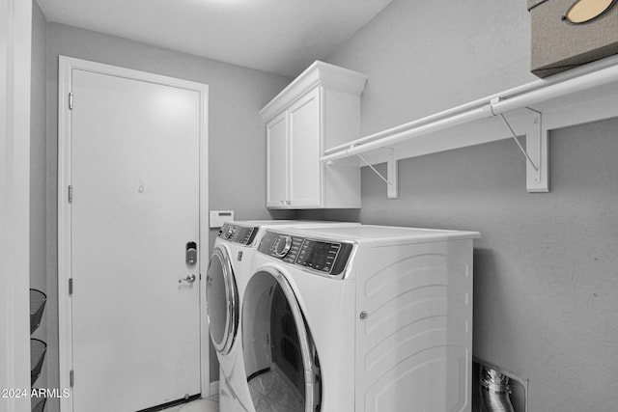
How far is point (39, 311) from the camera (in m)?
1.34
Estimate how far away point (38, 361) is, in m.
1.36
